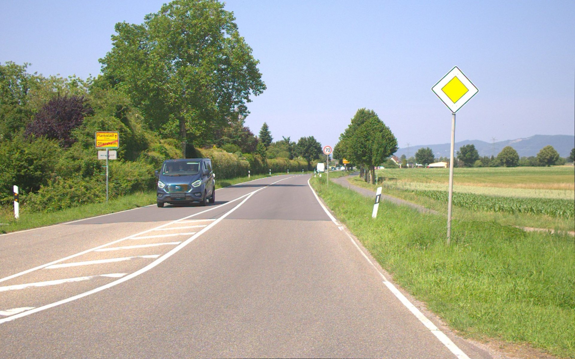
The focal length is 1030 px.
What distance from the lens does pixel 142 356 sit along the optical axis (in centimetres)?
821

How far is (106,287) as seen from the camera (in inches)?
501

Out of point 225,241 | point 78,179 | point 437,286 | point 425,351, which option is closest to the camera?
point 425,351

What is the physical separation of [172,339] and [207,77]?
67.6 meters

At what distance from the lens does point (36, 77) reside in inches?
2506

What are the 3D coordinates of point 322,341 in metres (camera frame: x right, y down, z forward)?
(0.32, 1.43, 8.94)

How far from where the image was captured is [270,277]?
1383 cm

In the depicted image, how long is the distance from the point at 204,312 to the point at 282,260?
5952mm

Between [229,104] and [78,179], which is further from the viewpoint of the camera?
[229,104]

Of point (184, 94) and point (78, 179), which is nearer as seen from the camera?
point (78, 179)

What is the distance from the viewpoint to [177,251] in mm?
18063

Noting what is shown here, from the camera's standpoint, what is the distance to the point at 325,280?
13957 mm

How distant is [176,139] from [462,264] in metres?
61.7

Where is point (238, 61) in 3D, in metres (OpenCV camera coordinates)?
(-3.59, -8.73, 78.97)

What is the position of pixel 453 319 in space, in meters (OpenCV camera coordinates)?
(1.64, 1.40, 10.05)

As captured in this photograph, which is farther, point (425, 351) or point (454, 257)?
point (454, 257)

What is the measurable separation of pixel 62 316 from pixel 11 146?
131 feet

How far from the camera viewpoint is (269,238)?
21.6 metres

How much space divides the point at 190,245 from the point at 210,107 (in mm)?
57875

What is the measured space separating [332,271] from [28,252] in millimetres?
6697

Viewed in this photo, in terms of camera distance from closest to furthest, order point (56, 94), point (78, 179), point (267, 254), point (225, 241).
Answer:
point (267, 254)
point (225, 241)
point (78, 179)
point (56, 94)

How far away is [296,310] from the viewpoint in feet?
35.3

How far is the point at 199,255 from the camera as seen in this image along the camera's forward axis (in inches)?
690
